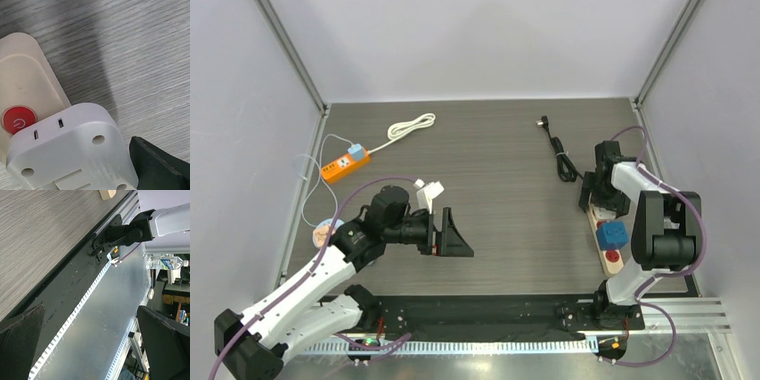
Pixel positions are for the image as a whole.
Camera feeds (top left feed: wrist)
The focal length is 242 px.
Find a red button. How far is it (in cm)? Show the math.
Location: (18, 121)
Edges: (2, 126), (32, 110)
Apparent size = √((32 - 2)² + (126 - 110)²) = 34 px
Actual size ≈ 1.6 cm
Distance = focal length · actual size / apparent size = 242 · 1.6 / 34 = 11.4 cm
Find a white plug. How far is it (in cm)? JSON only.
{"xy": [69, 161], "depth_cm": 10.9}
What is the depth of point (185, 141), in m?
0.19
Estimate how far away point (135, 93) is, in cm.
15.8
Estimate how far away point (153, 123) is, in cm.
17.6
